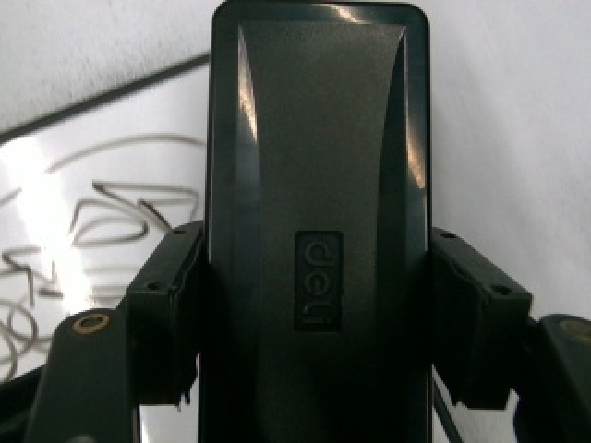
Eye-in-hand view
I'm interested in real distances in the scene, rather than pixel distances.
Operator: how far the spot at (309, 34) from the spot at (6, 307)
A rough figure will do.
Robot: About 103 millimetres
Operator: Find the depth of the black whiteboard eraser near (318, 185). A rough figure will do.
Robot: About 78 millimetres
Operator: I want to know how far the black whiteboard eraser near (318, 185) is from the spot at (157, 375). A rough figure will do.
Robot: About 44 millimetres
Operator: Please report the distance between the lens and the spot at (120, 35). A rough figure will do.
Robot: About 115 millimetres
Operator: Tell me if the spot at (133, 264) is farther away than the spot at (349, 316). Return a boolean.
Robot: True
Operator: Which one is more in the foreground, the spot at (6, 307) or the spot at (157, 375)?
Robot: The spot at (157, 375)
Operator: Please report the distance between the lens and the spot at (309, 34). A rough figure will do.
Robot: About 79 millimetres
